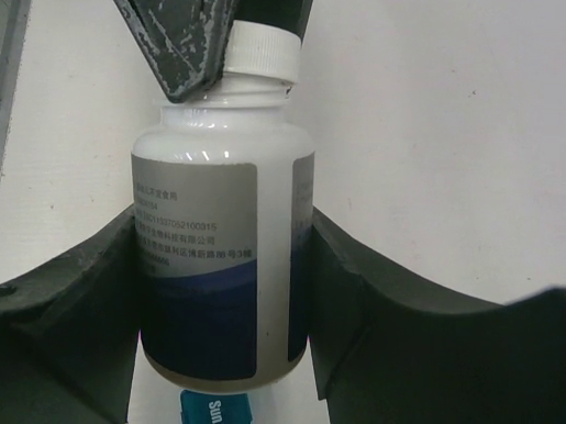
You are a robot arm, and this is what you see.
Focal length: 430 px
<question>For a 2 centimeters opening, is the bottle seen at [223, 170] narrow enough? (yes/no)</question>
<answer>no</answer>
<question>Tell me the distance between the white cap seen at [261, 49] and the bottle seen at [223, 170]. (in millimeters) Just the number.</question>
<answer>30</answer>
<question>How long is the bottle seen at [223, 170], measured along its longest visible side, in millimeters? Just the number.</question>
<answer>79</answer>
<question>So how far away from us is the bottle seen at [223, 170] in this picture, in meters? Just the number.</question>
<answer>0.098</answer>
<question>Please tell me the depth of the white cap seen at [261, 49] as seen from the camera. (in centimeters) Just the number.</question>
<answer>10.2</answer>
